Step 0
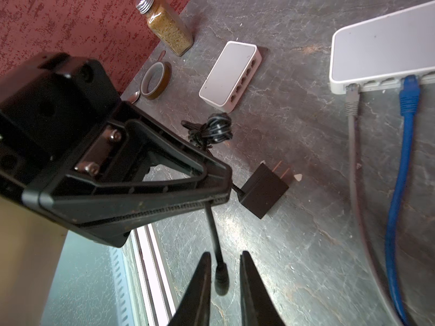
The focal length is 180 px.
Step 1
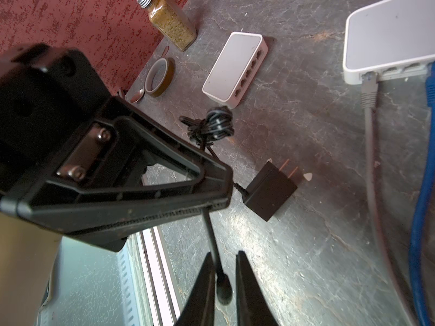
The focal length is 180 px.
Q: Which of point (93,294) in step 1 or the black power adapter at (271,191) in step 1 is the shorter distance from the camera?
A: The black power adapter at (271,191) in step 1 is nearer the lens.
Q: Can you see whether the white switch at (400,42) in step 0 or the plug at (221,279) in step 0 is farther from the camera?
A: The white switch, it's more distant.
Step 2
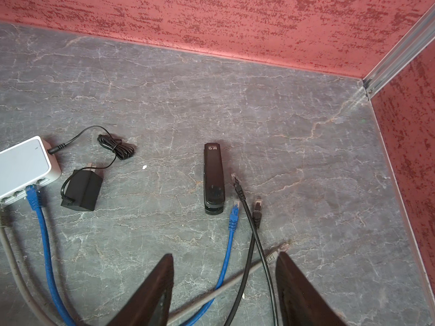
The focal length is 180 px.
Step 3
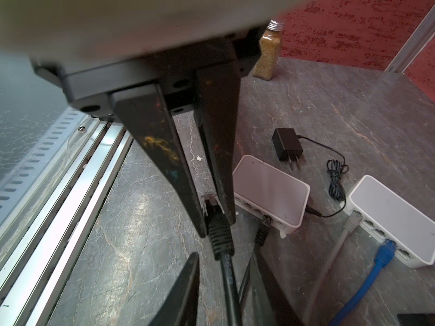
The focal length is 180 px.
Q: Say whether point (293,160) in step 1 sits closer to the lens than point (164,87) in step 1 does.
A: Yes
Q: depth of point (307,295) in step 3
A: The depth is 20.0 centimetres.
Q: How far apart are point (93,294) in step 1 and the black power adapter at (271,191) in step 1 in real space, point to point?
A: About 43.9 centimetres, straight-line.
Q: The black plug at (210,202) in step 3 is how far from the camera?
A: Estimated at 10.7 centimetres.
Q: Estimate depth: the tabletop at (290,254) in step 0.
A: Maybe 20.2 centimetres.
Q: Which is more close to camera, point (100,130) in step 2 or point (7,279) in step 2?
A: Point (7,279) in step 2, it seems.
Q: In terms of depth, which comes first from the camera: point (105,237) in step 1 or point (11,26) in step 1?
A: Point (105,237) in step 1 is closest.
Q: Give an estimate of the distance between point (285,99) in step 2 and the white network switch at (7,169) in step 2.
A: I get 48.5 centimetres.
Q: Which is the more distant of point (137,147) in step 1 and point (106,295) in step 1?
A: Point (106,295) in step 1, by depth.
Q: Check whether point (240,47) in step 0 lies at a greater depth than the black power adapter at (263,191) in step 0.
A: Yes
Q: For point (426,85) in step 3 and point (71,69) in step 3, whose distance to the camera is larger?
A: I think point (426,85) in step 3.
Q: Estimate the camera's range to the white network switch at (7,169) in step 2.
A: Its depth is about 27.1 centimetres.
